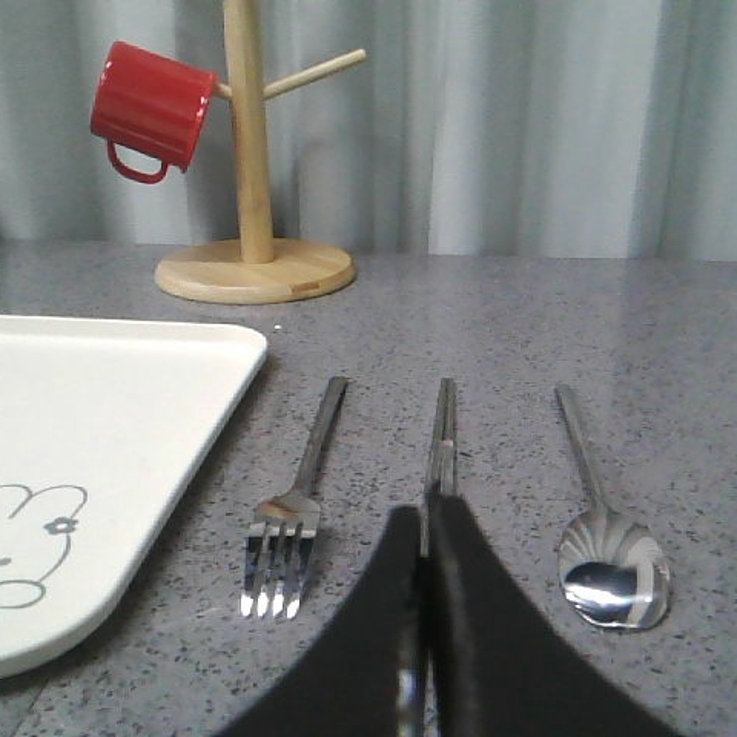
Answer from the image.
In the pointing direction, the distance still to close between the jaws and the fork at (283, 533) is 4.9 in.
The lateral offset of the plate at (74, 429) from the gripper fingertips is 6.4 in left.
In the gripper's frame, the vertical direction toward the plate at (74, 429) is down.
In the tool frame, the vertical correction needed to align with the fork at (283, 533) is 3.2 in down.
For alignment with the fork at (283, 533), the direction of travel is left.
